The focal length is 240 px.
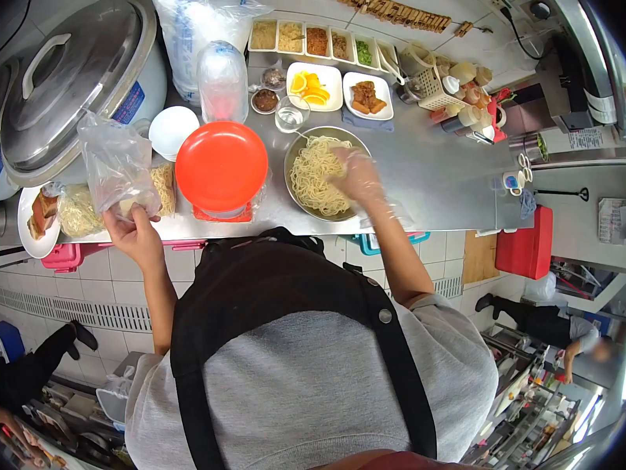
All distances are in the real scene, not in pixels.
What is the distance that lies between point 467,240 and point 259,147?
6.639ft

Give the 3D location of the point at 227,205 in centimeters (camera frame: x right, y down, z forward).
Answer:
(-14.8, -5.1, 40.0)

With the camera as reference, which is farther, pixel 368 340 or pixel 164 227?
pixel 164 227

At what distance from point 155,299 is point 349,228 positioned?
0.57 m

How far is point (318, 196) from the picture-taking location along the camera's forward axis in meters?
0.54

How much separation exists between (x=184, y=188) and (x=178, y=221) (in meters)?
0.20

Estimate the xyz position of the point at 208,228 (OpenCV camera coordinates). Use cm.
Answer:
(-25.7, -1.5, 55.4)

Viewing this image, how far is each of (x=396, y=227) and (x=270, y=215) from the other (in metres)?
0.31

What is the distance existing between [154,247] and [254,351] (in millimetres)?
203

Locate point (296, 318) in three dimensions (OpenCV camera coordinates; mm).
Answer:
(-16, 84, 231)

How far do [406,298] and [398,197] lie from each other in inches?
14.46

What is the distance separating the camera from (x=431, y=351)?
7.42 inches

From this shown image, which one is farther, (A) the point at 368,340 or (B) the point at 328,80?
(B) the point at 328,80

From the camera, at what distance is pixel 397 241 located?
1.303 feet

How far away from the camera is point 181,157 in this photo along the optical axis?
36.1cm

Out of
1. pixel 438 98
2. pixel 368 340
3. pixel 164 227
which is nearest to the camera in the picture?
pixel 368 340

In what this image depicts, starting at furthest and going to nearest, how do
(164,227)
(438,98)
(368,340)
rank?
(438,98) → (164,227) → (368,340)

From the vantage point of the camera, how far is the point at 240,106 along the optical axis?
0.38 m

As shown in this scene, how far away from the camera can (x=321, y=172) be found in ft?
1.72

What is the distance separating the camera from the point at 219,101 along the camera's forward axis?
0.32 m

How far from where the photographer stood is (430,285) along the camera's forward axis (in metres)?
0.40

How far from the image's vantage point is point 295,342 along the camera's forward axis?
203 millimetres
